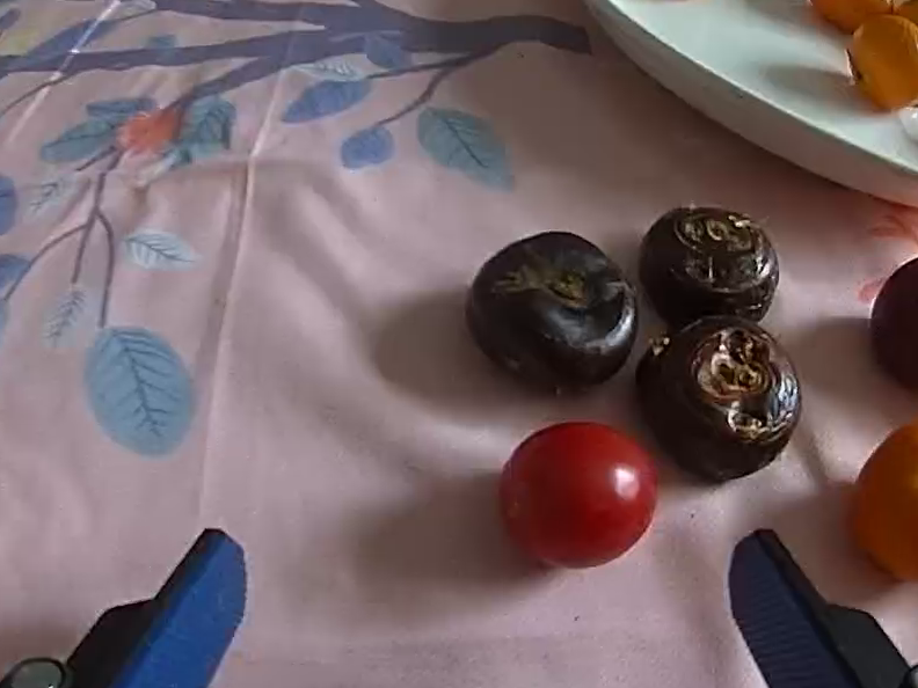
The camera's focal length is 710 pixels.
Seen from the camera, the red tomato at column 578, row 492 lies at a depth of 13.1 centimeters.
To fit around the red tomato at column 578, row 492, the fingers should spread 3.2 centimeters.
